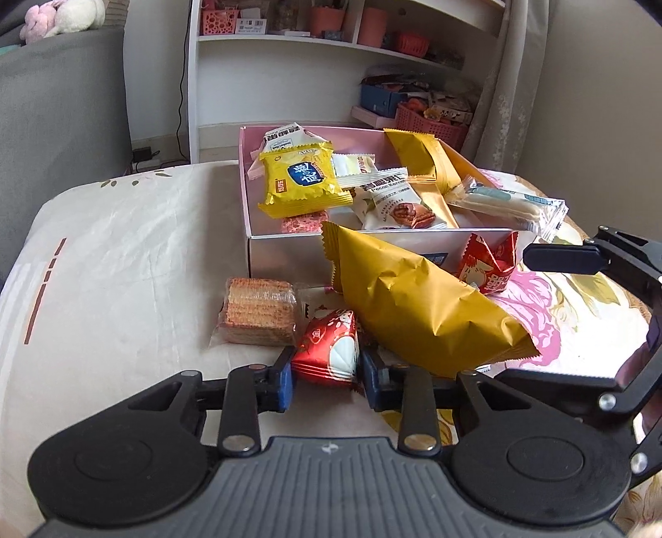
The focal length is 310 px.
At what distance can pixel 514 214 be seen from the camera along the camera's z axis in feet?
0.73

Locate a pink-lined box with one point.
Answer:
(244,166)

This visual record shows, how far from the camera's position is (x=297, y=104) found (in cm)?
105.1

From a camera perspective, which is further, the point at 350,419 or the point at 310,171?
the point at 310,171

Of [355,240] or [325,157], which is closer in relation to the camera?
[355,240]

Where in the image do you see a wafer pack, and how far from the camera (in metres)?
(258,311), 0.166 metres

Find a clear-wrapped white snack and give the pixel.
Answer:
(509, 202)

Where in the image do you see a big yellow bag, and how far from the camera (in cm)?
[417, 306], 13.8 cm

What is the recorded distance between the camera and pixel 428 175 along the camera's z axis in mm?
290

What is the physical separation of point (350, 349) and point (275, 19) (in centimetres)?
106.0

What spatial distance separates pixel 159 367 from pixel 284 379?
8.8 cm

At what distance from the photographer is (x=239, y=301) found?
168 mm

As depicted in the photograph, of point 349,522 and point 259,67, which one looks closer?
point 349,522

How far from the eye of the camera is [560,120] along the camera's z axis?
666mm

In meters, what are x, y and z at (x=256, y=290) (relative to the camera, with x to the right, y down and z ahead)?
(-0.042, 0.005, 0.175)

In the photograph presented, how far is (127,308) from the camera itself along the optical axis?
17.1cm

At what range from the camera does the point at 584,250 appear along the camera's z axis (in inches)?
5.45

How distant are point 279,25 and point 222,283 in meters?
0.98

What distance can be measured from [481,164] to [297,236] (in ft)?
2.93

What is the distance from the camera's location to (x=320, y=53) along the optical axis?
91.3cm

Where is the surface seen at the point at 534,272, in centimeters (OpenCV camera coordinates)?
(21.3, -0.9, 26.7)
